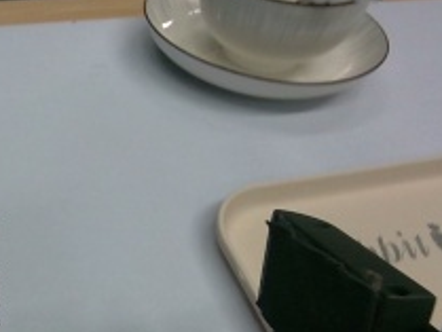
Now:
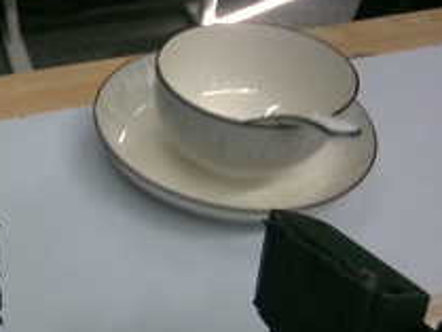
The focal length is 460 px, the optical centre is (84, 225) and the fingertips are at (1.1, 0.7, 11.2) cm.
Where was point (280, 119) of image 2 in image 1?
out of view
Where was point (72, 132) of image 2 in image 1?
[120, 34]
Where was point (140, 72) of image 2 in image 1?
out of view
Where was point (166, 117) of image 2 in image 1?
[210, 6]
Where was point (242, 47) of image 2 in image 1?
out of view
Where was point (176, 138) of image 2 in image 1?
[218, 30]
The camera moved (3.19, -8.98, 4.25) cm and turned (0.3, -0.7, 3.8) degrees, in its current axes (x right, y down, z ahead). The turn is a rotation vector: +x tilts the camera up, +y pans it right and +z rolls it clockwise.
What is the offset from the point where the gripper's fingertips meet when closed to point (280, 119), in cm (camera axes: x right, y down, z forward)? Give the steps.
Same point in image 1: out of view, so can't triangulate
Estimated depth ≈ 22.9 cm
Right of the camera = (x - centre x) · depth / focal length = (280 - 84) · 22.9 / 460 = 9.8 cm
Down from the camera = (y - centre y) · depth / focal length = (119 - 225) · 22.9 / 460 = -5.3 cm
From the fingertips = (right, down, depth) - fingertips = (9.8, -5.3, 22.9) - (1.1, 0.7, 11.2) = (8.7, -6.0, 11.7) cm
Between the fingers? no
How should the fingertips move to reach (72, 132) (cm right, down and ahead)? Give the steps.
Same point in image 1: (120, 34)
Lens distortion: small
With the camera's turn undone = (120, 34) rotated by (-0.3, 0.7, -3.8) degrees = (113, 35)
Shift in y = 35 - 132 = -97 px
Pixels from centre = 35 - 225 = -190 px
Depth = (focal length · move down - pixels from centre · move ahead) / shift = (460 · (-8.98) - (-190) · 4.25) / (-97) = (-4130.8 - (-807.5)) / (-97) = -3323.3 / (-97) = 34.3 cm
Right of the camera = (x - centre x) · depth / focal length = (72 - 84) · 34.3 / 460 = -0.9 cm
Down from the camera = (y - centre y) · depth / focal length = (132 - 225) · 34.3 / 460 = -6.9 cm
From the fingertips = (right, down, depth) - fingertips = (-0.9, -6.9, 34.3) - (1.1, 0.7, 11.2) = (-2.0, -7.6, 23.1) cm
Between the fingers? no
